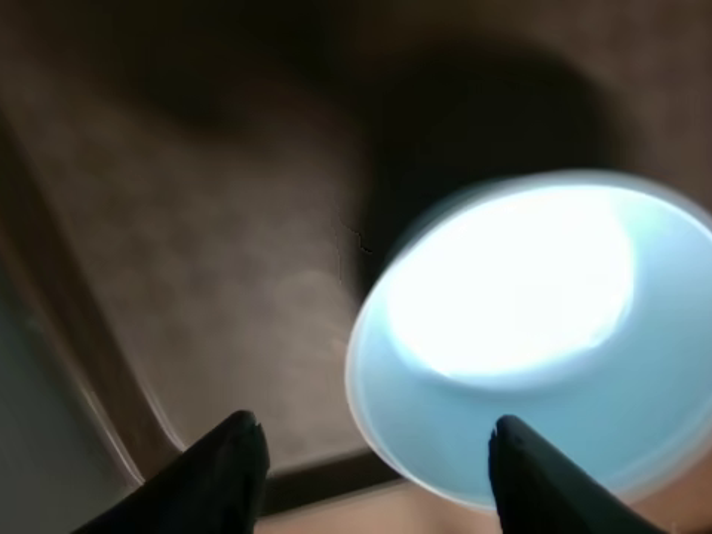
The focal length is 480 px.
In camera coordinates, the light blue bowl at (x=558, y=327) has a depth of 19 centimeters.
From the surface at (x=696, y=122) to the light blue bowl at (x=558, y=327) it is 9 centimeters.
The surface at (x=235, y=341) has a depth from the camera of 19 centimeters.
The range from the camera to the surface at (x=104, y=338) is 18 centimeters.
The surface at (x=175, y=206) appears at a camera distance of 17 centimeters.
Judging by eye, the surface at (x=696, y=122) is 17 centimeters from the camera.
Looking through the camera, the surface at (x=28, y=258) is about 17 centimeters away.
